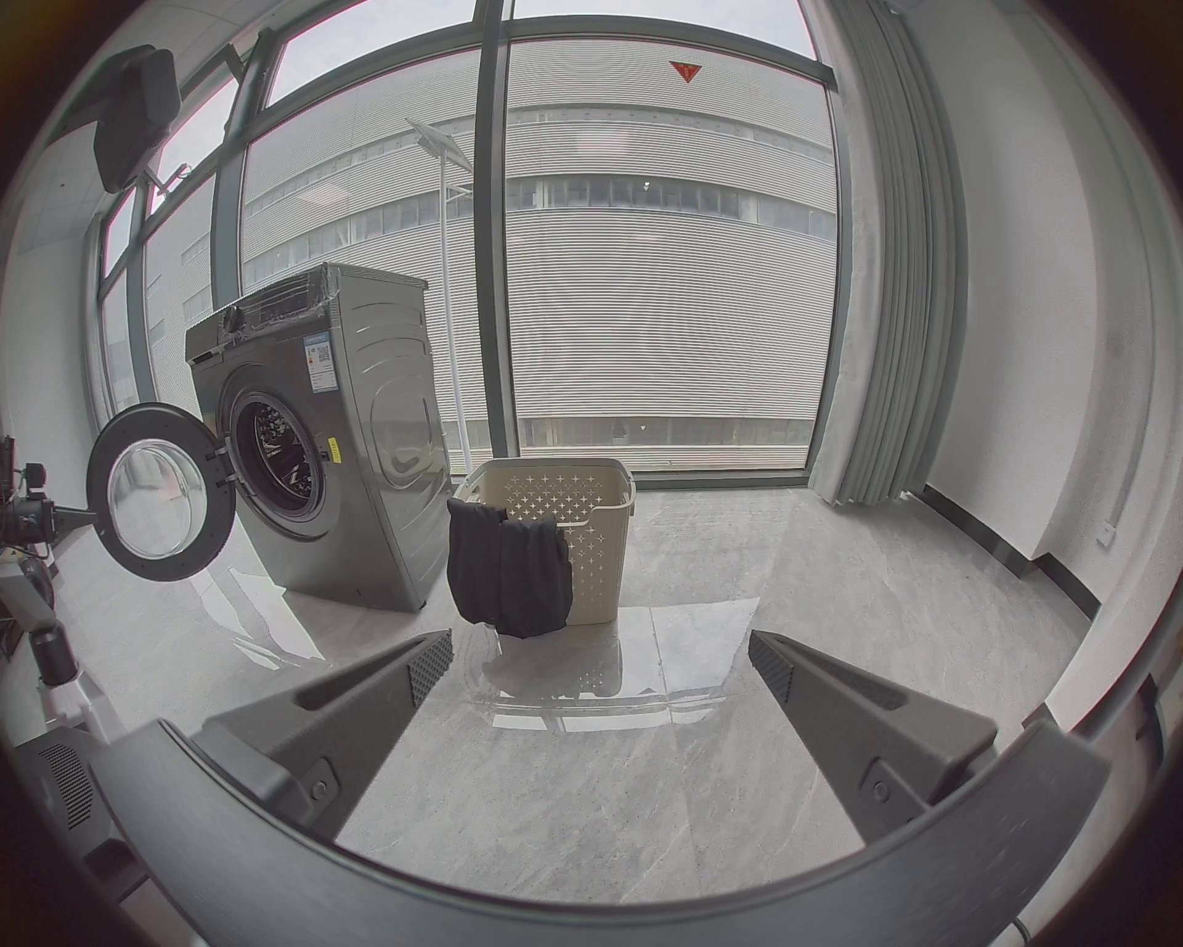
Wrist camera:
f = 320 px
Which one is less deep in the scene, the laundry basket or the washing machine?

The washing machine is nearer the lens.

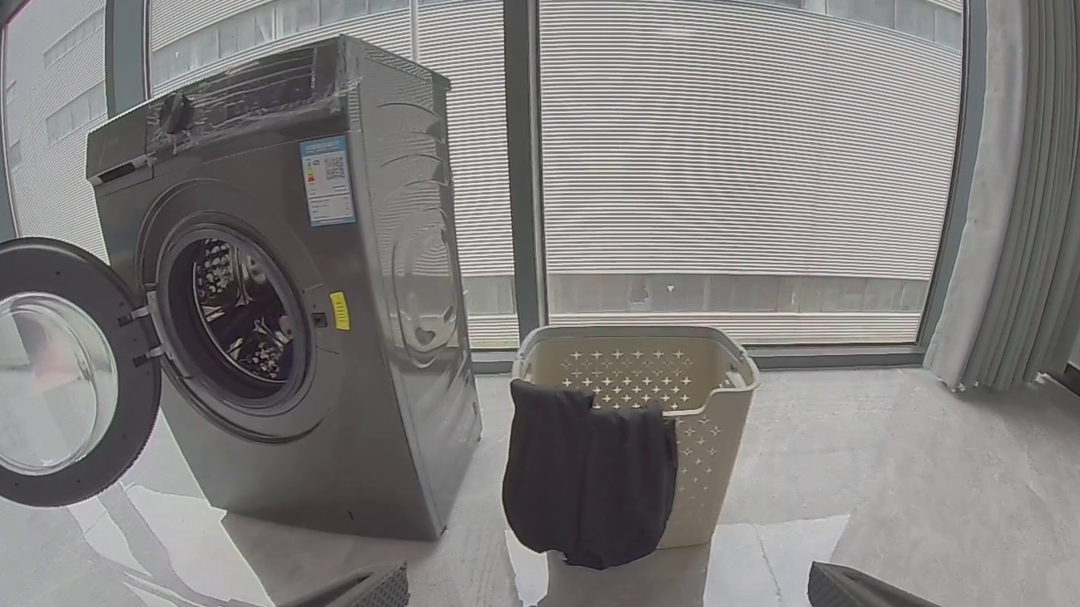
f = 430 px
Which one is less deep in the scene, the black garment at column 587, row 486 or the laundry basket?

The black garment is nearer the lens.

